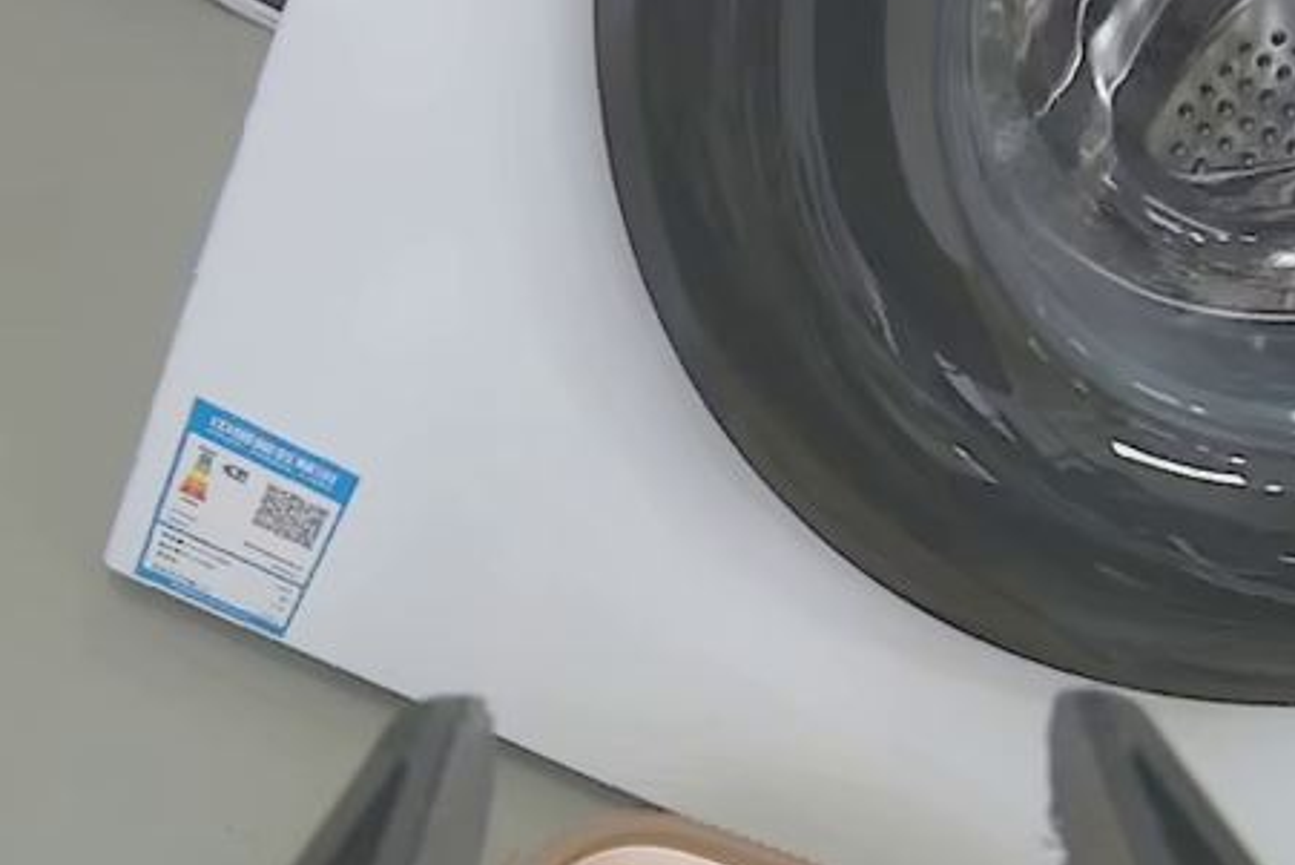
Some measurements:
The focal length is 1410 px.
the blue-printed label near (254, 495) width across:
0.068 metres
